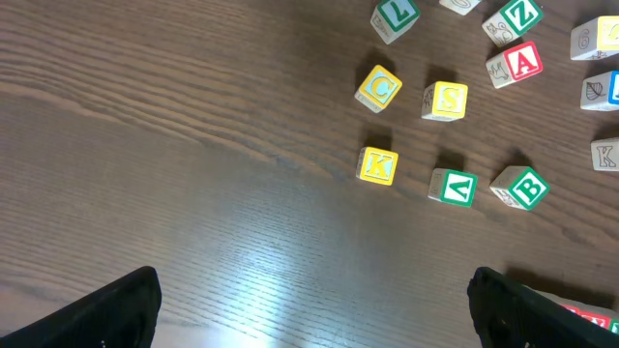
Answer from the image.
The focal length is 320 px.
If the hand keeps moving straight where it points, how far until the fingertips are level with the light-wood cube at pixel (518, 187)?
[A] 18.2 cm
[B] 26.9 cm
=> [A] 18.2 cm
The distance from the gripper fingertips to the yellowish cube at pixel (377, 164) is what?
[A] 9.7 cm
[B] 43.2 cm
[C] 20.4 cm
[D] 4.6 cm
=> [C] 20.4 cm
how far sideways is the light-wood cube at pixel (518, 187) from the tool tip
[A] left: 19.1 cm
[B] right: 19.1 cm
=> [B] right: 19.1 cm
